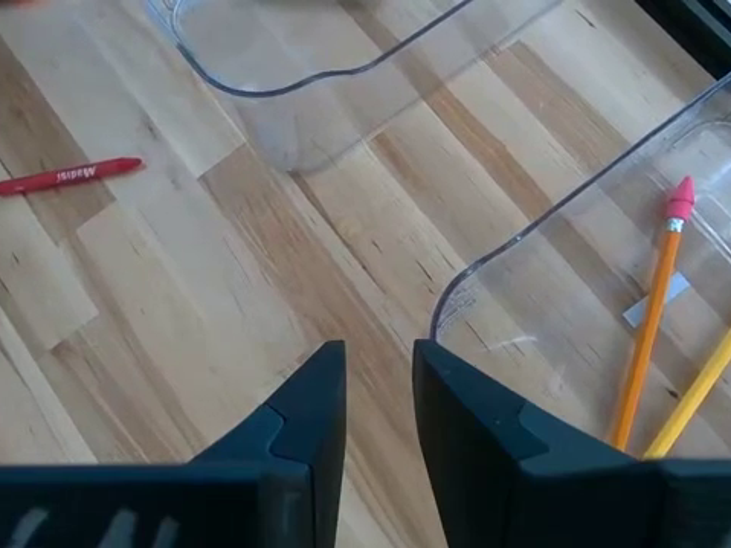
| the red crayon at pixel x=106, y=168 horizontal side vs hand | Left |
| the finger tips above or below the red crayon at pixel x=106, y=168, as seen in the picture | Below |
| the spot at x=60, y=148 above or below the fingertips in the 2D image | Above |
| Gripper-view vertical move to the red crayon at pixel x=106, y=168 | Up |
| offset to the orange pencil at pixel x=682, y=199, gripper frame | Right by 175 mm, then up by 1 mm, then forward by 169 mm |
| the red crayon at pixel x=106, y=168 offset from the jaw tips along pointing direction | 200 mm |
